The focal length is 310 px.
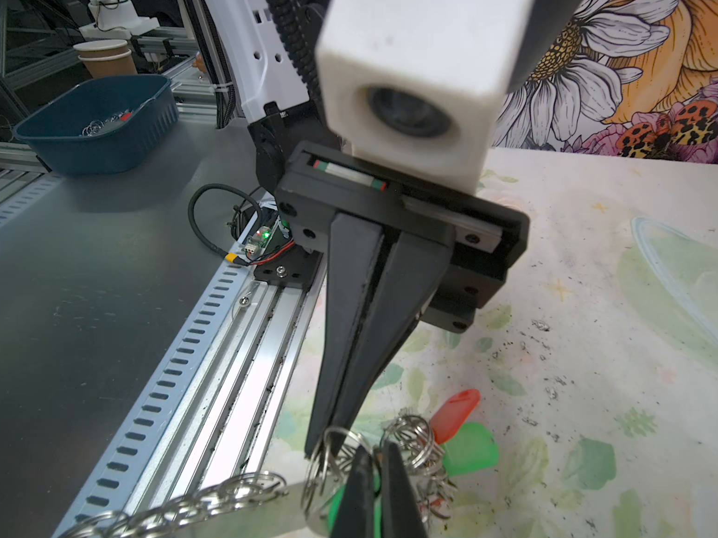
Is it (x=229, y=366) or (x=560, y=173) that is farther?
(x=560, y=173)

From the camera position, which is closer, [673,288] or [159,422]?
[159,422]

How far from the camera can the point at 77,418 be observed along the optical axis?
11.21 inches

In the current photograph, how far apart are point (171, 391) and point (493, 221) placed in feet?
1.023

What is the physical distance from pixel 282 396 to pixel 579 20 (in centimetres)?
64.2

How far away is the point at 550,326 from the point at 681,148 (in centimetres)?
52.7

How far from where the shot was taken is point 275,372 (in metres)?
0.309

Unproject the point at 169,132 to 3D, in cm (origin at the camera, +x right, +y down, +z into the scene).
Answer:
(-35.9, -24.3, 63.1)

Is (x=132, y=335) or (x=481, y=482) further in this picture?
(x=132, y=335)

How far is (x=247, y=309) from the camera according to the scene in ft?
1.160

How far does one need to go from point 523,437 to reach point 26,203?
71.3 centimetres

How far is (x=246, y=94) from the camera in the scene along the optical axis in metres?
0.305

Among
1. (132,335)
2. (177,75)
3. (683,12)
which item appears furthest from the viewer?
(177,75)

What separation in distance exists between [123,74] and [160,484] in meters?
0.730

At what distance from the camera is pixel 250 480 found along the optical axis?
114 millimetres

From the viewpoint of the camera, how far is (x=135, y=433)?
0.897ft

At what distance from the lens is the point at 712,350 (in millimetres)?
291

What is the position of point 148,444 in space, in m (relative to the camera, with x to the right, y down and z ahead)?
(-0.175, 0.138, 0.267)

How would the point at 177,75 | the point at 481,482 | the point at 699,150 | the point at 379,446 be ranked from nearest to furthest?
1. the point at 379,446
2. the point at 481,482
3. the point at 699,150
4. the point at 177,75

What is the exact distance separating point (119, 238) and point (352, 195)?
0.444 meters

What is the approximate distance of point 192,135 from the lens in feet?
2.035

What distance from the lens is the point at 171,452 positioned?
0.262 meters

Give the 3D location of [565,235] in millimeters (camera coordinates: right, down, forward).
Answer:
(280, -41, 406)
